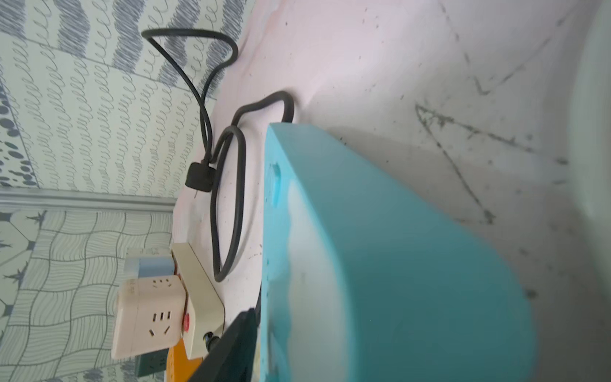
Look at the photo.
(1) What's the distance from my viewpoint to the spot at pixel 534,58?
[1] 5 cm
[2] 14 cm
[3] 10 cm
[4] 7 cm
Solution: [4] 7 cm
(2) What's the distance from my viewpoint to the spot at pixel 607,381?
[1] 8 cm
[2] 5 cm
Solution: [2] 5 cm
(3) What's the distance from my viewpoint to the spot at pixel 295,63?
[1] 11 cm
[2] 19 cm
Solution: [2] 19 cm
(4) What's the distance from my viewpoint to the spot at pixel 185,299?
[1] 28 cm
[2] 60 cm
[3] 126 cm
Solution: [1] 28 cm
